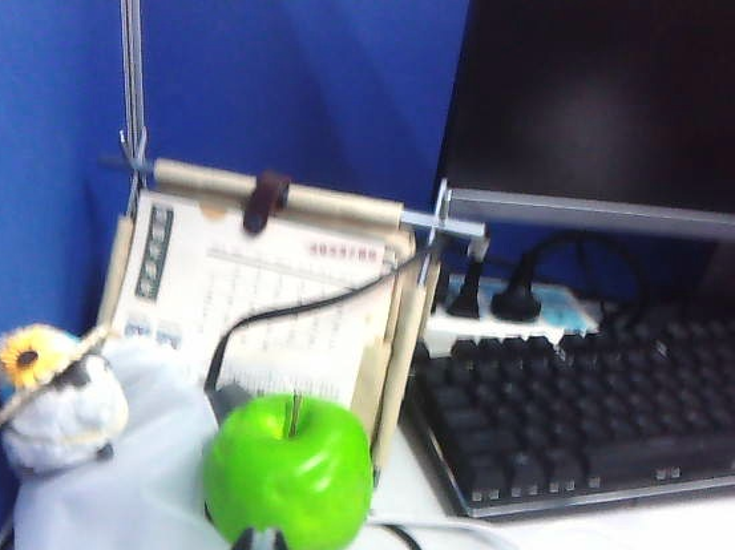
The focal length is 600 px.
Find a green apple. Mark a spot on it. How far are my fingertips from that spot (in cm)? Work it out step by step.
Where the fingertips would meet: at (261, 539), depth ≈ 9.5 cm
Green apple: at (287, 465), depth ≈ 25.9 cm
Ahead = object depth - fingertip depth = 25.9 - 9.5 = 16.4 cm
Right of the fingertips ≈ -0.5 cm
Down from the fingertips ≈ 3.4 cm
Distance = √(ahead² + right² + down²) = √(16.4² + (-0.5)² + 3.4²) = 16.8 cm
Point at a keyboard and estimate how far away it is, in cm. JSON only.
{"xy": [532, 425], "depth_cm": 36.9}
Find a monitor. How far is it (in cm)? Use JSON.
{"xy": [592, 110], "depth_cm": 37.5}
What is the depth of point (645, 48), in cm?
35.8
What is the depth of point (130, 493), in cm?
27.1
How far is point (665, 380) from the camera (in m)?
0.414
